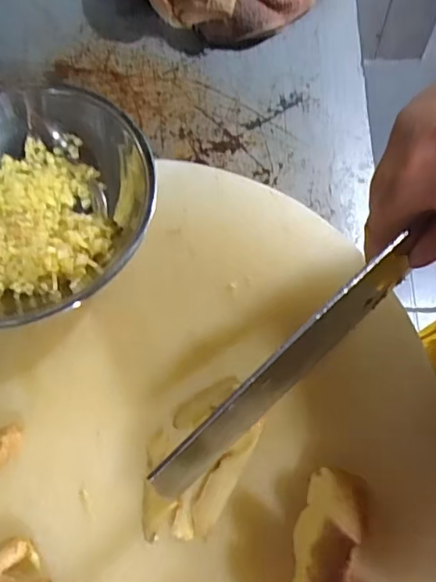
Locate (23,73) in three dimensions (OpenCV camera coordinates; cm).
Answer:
(-19.6, -22.0, 53.1)

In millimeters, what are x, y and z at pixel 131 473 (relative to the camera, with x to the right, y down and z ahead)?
(-53, 113, 321)

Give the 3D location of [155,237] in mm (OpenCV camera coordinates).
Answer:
(-47, -40, 388)

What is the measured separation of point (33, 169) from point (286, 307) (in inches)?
8.92

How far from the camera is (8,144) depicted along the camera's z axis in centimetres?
40.3

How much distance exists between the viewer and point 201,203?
0.403 metres

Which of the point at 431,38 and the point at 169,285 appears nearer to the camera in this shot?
the point at 169,285

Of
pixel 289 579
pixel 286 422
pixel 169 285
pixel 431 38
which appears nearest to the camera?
pixel 289 579

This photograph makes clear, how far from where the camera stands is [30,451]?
32.8 centimetres

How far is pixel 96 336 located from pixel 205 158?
20.7 centimetres

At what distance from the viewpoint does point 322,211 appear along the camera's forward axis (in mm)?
451

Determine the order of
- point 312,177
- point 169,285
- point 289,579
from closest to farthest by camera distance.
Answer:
point 289,579 < point 169,285 < point 312,177

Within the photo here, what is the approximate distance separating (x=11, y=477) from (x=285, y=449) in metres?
0.173

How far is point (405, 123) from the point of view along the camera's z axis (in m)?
0.239

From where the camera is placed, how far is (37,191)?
0.395 metres

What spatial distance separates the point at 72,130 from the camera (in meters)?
0.406

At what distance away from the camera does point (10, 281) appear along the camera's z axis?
36.1 centimetres

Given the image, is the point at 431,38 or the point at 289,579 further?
the point at 431,38

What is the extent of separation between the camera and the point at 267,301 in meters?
0.365

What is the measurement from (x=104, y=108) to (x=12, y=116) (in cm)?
7.0

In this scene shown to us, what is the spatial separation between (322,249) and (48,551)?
26.6cm

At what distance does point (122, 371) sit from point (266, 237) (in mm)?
144

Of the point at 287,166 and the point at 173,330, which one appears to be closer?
the point at 173,330
